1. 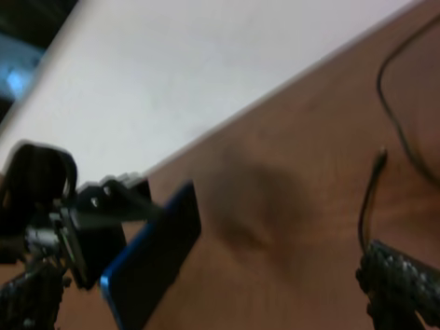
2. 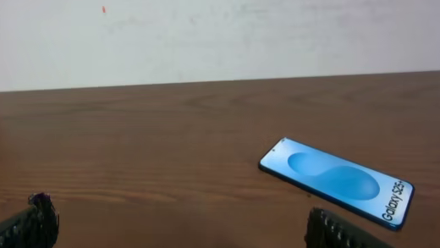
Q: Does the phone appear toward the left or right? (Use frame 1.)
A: left
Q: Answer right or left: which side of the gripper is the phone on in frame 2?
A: right
